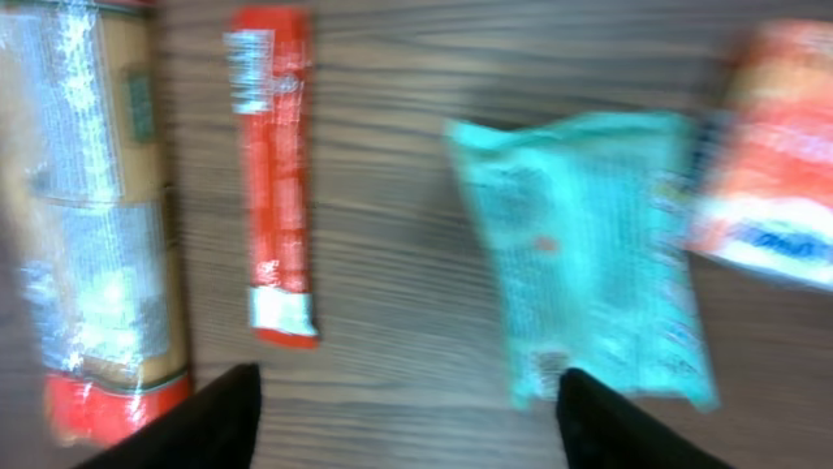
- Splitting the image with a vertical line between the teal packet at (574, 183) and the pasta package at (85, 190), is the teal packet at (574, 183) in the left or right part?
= right
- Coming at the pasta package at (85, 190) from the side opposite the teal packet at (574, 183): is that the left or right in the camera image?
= left
